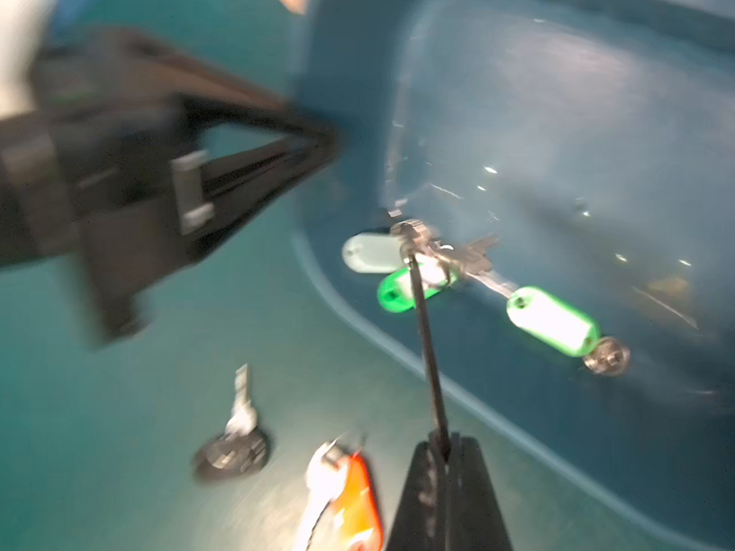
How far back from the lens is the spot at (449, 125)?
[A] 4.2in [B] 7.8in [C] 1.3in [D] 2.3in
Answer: B
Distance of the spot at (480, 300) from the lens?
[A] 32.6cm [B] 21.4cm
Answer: B
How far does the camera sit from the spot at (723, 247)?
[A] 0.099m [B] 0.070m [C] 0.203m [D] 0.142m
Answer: D
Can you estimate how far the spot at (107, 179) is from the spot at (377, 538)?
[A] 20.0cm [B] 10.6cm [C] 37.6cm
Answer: A
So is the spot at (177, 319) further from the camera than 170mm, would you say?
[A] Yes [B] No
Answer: A
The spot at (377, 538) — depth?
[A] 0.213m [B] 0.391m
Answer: A
